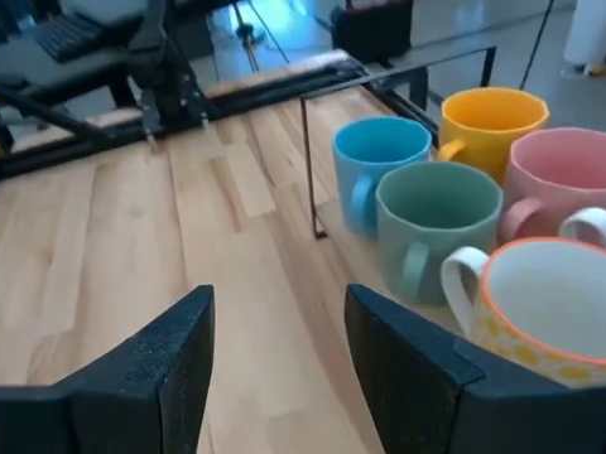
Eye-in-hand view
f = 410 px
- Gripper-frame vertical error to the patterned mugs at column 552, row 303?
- down by 2.5 inches
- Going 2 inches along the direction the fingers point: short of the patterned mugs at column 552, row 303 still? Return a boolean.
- true
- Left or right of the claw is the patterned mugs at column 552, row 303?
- right
